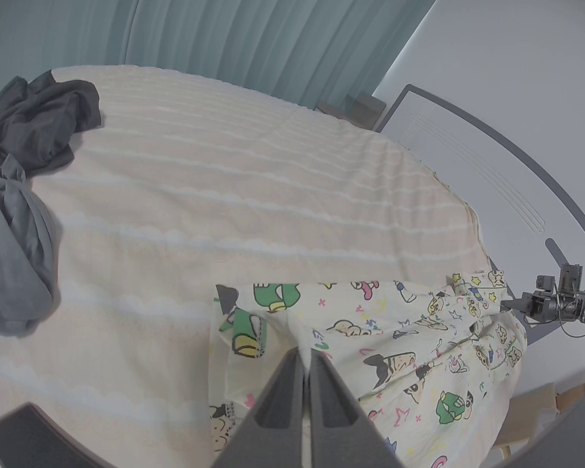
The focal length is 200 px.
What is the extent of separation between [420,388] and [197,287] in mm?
248

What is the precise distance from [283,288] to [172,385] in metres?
0.12

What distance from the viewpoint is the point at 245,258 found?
204 millimetres

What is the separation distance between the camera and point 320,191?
1.220 ft

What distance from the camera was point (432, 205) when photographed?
50.0 centimetres

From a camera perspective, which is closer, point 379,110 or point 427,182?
point 427,182

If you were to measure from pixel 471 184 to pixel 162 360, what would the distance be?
1.13 metres

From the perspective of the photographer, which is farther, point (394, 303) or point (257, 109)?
point (257, 109)

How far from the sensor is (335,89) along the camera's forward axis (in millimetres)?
1314

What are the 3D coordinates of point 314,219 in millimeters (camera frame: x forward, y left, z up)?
(303, -34, 23)

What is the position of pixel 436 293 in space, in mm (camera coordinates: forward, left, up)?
(237, -207, -85)

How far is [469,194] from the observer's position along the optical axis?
702mm

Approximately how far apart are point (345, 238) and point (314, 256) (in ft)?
0.26

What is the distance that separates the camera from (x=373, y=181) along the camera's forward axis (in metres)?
0.52

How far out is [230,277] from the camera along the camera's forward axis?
18.3 centimetres

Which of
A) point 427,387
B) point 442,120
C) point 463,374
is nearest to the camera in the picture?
point 427,387

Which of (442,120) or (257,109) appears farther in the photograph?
(442,120)

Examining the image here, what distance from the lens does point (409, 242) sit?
375mm

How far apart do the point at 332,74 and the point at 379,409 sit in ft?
5.64

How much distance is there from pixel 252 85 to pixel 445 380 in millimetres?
1576

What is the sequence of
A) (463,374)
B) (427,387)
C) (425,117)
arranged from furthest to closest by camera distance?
1. (425,117)
2. (463,374)
3. (427,387)

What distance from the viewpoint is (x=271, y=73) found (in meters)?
1.10

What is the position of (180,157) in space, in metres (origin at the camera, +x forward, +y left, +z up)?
(0.283, 0.177, 0.121)
